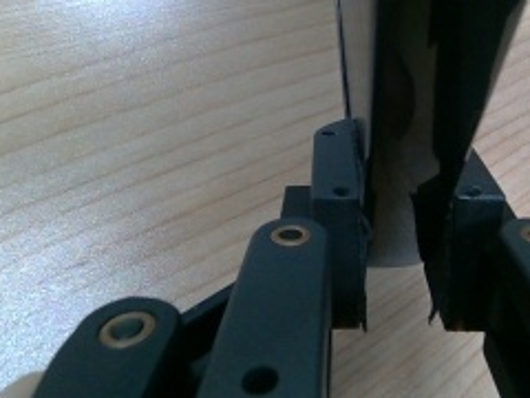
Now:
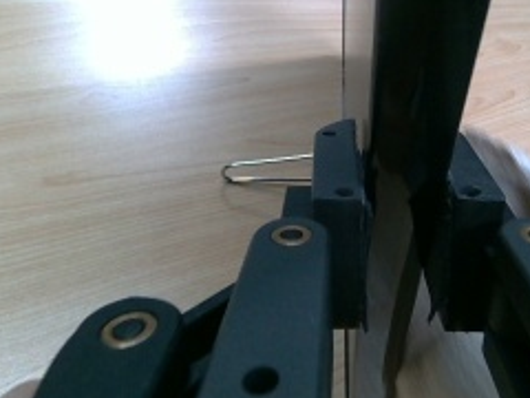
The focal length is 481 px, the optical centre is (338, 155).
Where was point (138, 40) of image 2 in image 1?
out of view
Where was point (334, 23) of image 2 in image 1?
out of view
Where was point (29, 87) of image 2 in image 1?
out of view
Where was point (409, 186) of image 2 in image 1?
on the gripper
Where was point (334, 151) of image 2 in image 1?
on the gripper
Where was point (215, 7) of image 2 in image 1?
out of view
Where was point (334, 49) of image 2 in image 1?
out of view
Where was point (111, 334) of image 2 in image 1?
on the gripper
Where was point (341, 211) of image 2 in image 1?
on the gripper
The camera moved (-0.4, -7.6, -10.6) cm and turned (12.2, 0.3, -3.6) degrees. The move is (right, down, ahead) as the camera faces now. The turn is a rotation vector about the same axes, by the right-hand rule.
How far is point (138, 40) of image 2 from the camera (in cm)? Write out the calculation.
Match in image 1: out of view, so can't triangulate
Depth: about 33.8 cm
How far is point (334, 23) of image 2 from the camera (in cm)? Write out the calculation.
Match in image 1: out of view, so can't triangulate
Depth: about 43.4 cm
